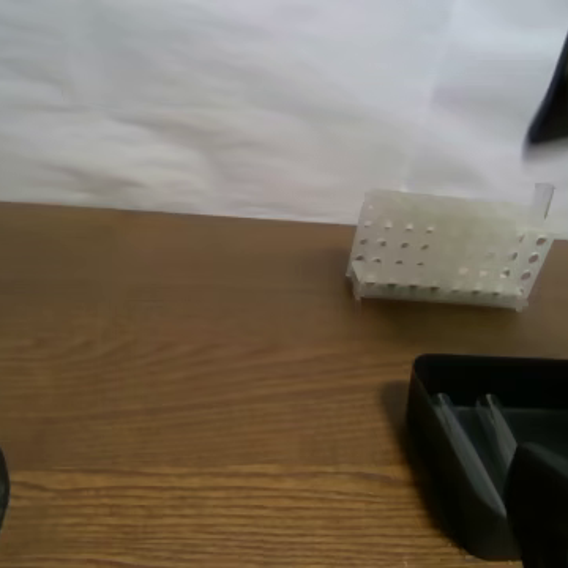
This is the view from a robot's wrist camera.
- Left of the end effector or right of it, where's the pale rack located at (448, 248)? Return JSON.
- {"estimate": "right"}
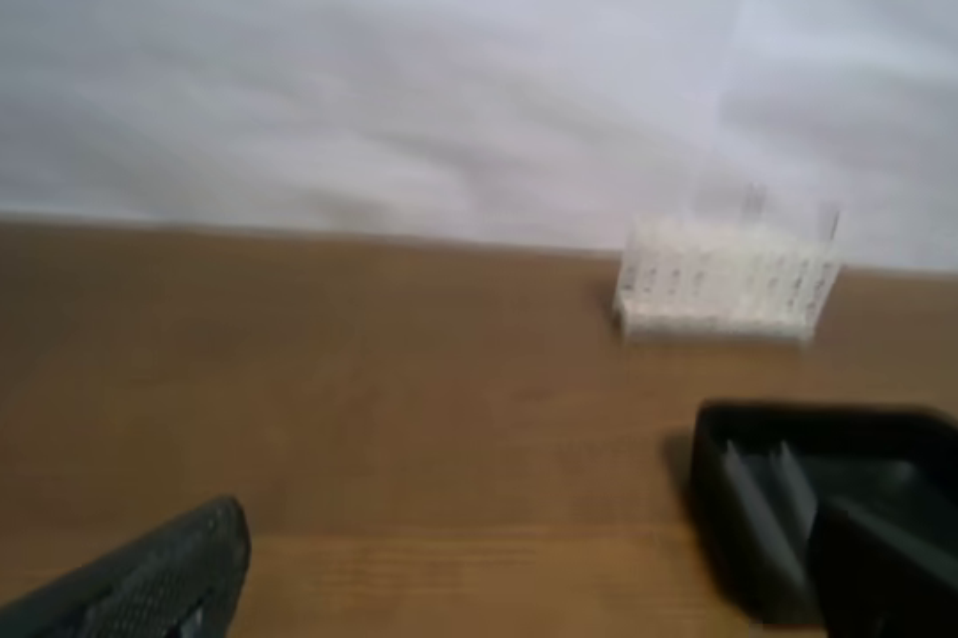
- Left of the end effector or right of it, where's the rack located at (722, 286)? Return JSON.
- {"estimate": "right"}
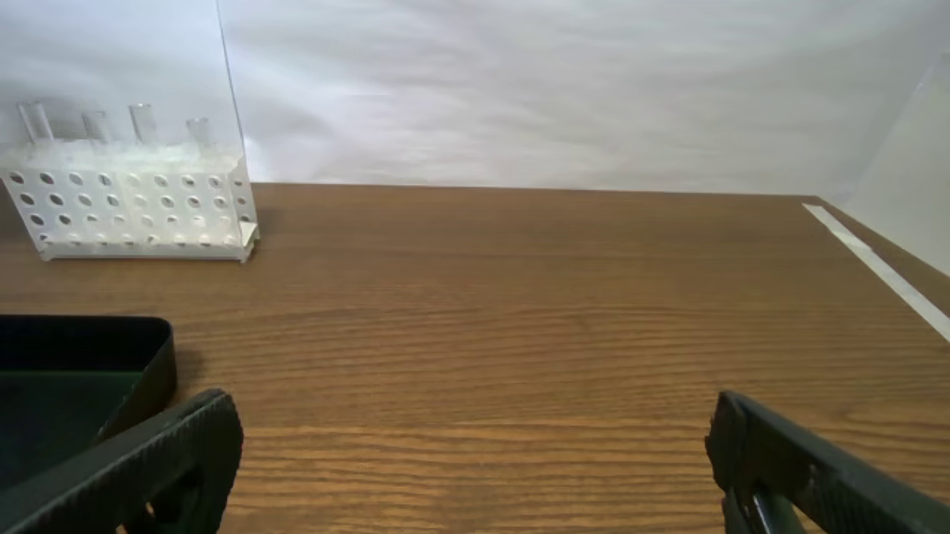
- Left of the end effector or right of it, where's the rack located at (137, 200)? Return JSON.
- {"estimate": "left"}
